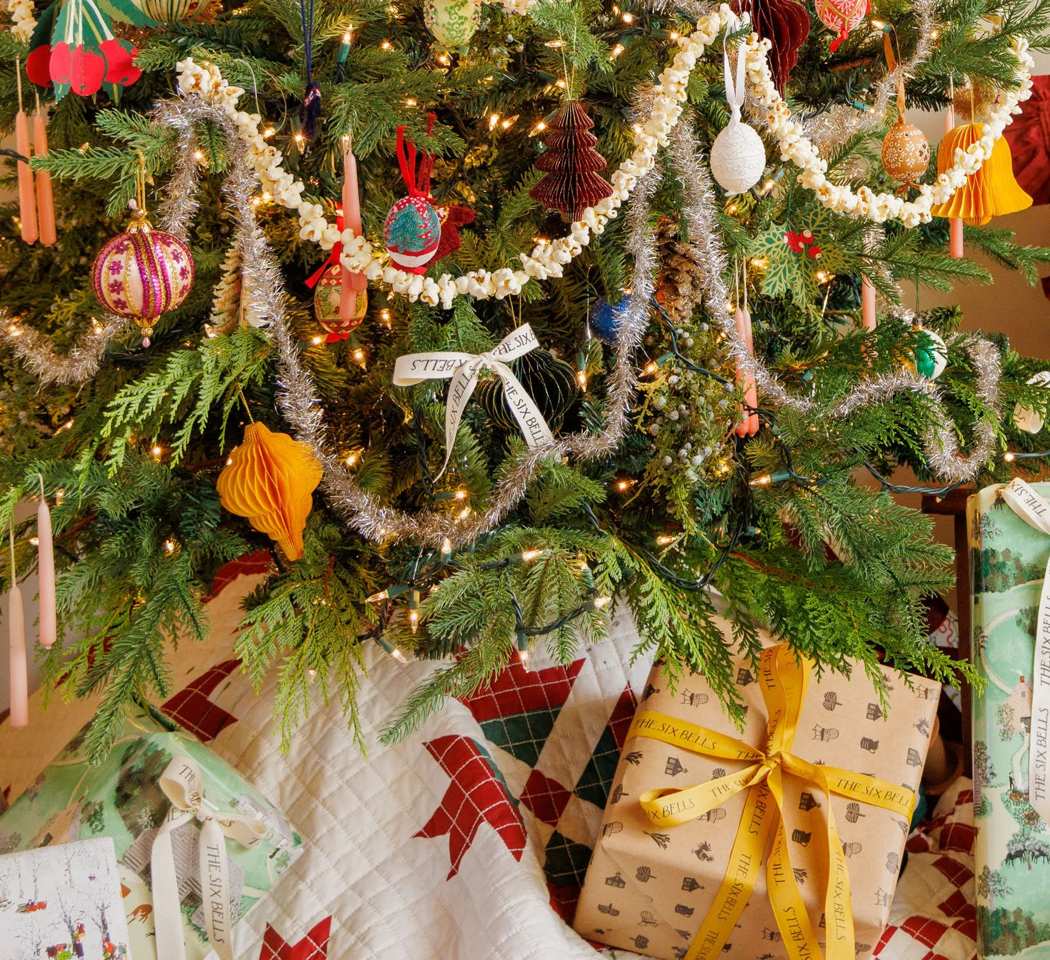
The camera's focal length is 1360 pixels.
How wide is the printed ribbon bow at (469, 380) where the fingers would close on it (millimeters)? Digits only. 112
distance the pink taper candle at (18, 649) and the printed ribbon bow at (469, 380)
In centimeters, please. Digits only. 39.2
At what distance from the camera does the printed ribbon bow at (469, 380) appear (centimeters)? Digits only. 104.2
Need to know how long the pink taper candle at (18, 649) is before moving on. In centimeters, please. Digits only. 14.7
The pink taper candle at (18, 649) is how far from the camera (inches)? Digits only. 39.6
